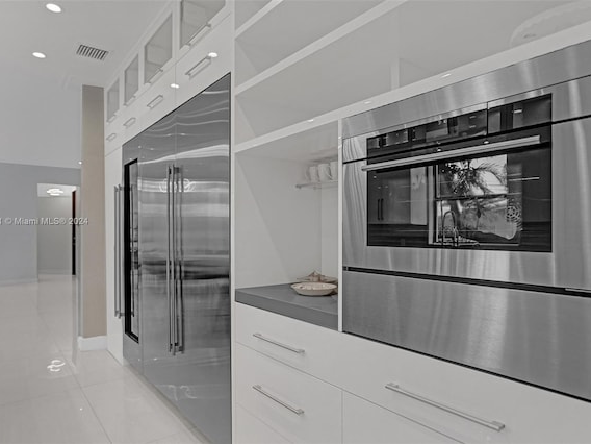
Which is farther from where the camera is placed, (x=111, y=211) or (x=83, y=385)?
(x=111, y=211)

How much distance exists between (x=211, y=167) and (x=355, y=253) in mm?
1092

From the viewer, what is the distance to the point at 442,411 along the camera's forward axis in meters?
1.02

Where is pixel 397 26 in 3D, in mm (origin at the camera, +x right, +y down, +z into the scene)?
(338, -644, 1299)

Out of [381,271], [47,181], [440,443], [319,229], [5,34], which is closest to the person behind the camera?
[440,443]

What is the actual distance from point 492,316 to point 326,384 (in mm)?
675

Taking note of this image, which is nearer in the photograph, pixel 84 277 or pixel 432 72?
pixel 432 72

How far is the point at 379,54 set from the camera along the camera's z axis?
4.98 ft

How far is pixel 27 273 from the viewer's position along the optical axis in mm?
8637

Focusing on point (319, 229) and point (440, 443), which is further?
point (319, 229)

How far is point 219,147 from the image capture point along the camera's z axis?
203cm

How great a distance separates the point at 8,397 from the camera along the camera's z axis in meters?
2.85

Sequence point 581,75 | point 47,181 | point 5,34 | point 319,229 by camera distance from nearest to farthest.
point 581,75, point 319,229, point 5,34, point 47,181

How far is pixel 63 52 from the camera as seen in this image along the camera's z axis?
3.13 metres

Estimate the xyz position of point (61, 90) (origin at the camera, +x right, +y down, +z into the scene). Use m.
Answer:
(-2.45, -1.38, 4.05)

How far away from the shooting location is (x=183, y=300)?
2.36 m

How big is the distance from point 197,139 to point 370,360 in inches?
61.6

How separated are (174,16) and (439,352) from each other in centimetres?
246

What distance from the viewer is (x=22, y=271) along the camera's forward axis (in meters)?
8.55

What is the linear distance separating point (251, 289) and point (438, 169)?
1120mm

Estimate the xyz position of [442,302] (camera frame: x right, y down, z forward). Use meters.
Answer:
(0.39, 0.22, 1.06)

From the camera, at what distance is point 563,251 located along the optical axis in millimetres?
843

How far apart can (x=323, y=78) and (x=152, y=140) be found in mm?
1557
